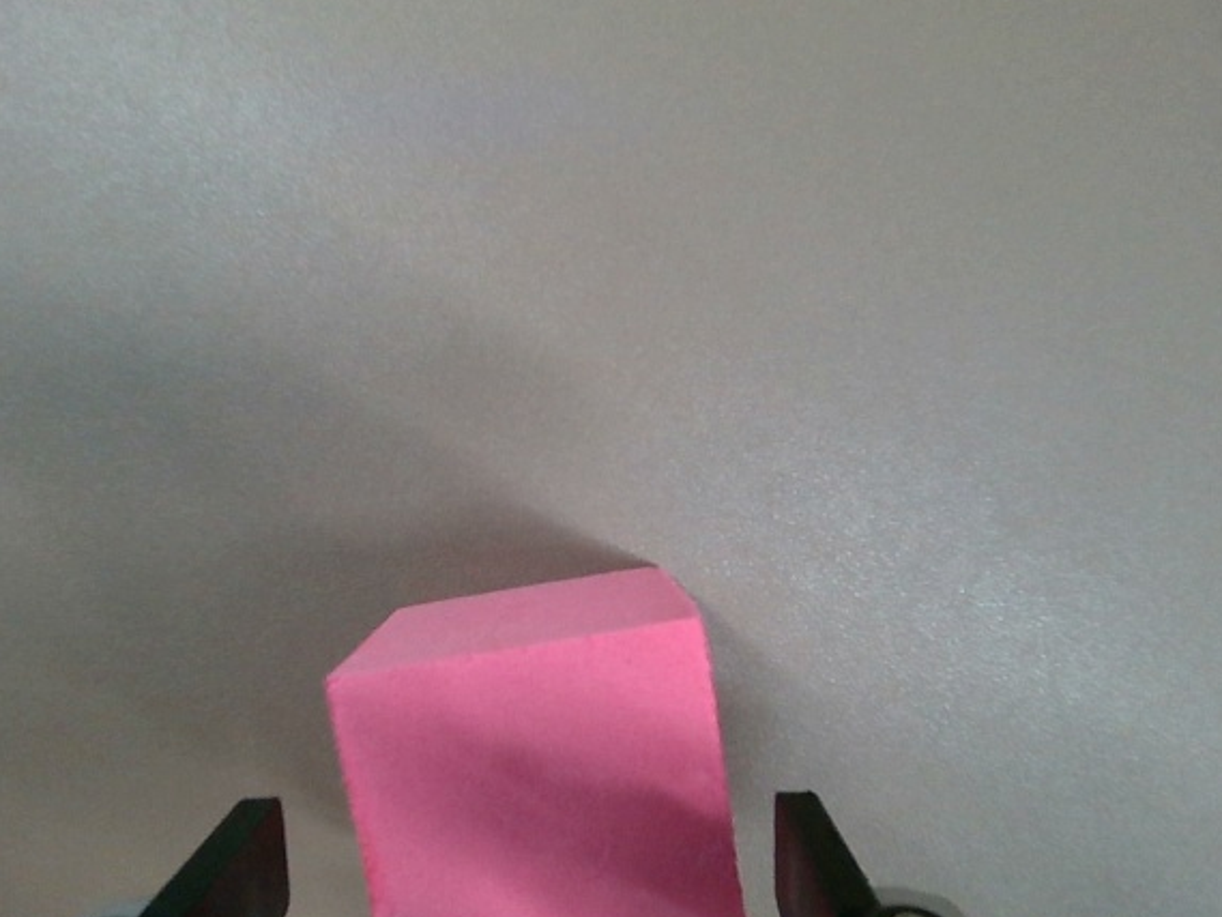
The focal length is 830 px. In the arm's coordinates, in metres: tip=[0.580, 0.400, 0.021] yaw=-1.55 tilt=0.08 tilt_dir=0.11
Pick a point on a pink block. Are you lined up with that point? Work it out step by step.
Pink block: at (527, 731)
Going straight down, the gripper lands at: (532, 806)
Gap right in the picture ≈ 0.003 m
Gap up in the picture ≈ 0.026 m
Picture right, in the arm's axes = (cos(yaw), sin(yaw)) = (cos(-1.55), sin(-1.55)) = (0.021, -1.000)
Picture up, in the arm's axes = (-sin(yaw), cos(yaw)) = (1.000, 0.021)
Move = gap right × picture right + gap up × picture up = 0.003 × (0.021, -1.000) + 0.026 × (1.000, 0.021) = (0.026, -0.002) m
Target = tip + move = (0.580, 0.400) + (0.026, -0.002) = (0.606, 0.398) m
Length of the move = √(0.026² + (-0.002)²) = 0.026 m
Lined up (within 0.02 m)? 0.026 ≥ 0.02, so no
